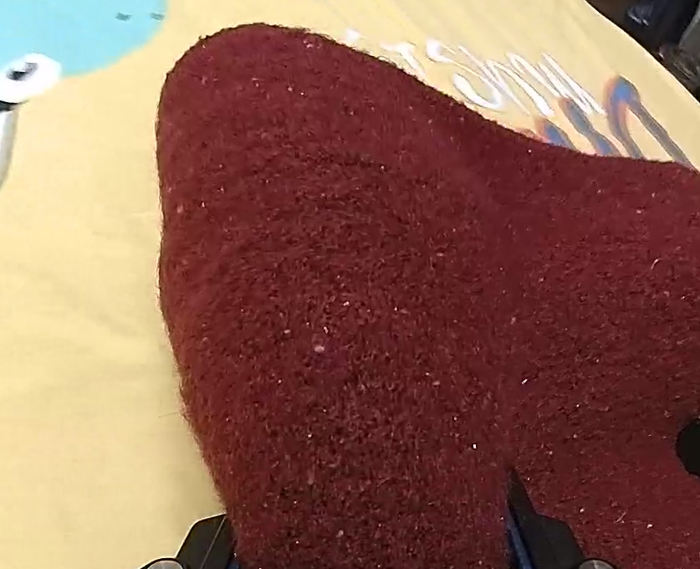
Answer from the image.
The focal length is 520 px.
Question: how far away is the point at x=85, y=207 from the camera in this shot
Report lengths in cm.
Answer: 28.2 cm.

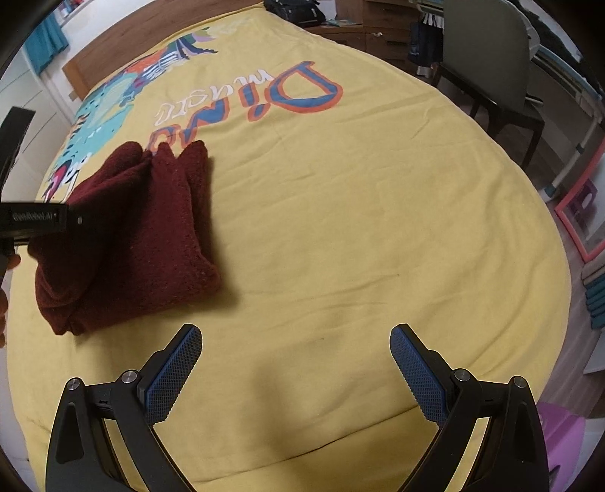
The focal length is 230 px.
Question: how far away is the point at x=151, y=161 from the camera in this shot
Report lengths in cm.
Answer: 24.1 cm.

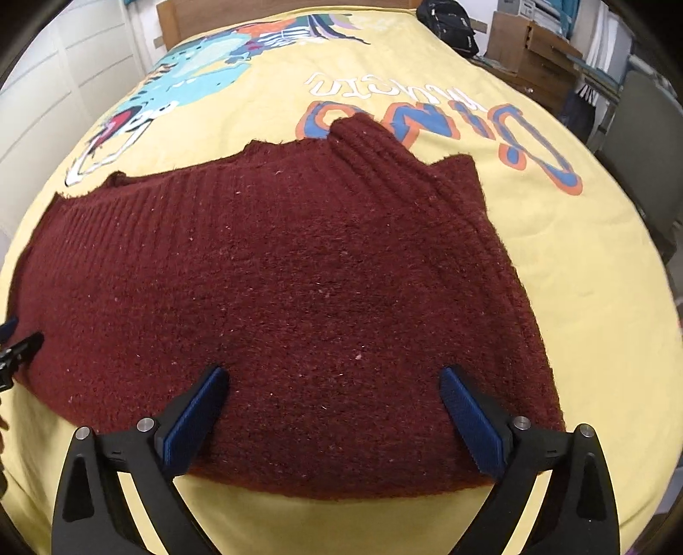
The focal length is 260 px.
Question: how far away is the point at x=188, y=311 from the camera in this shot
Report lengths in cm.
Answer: 10.9 cm.

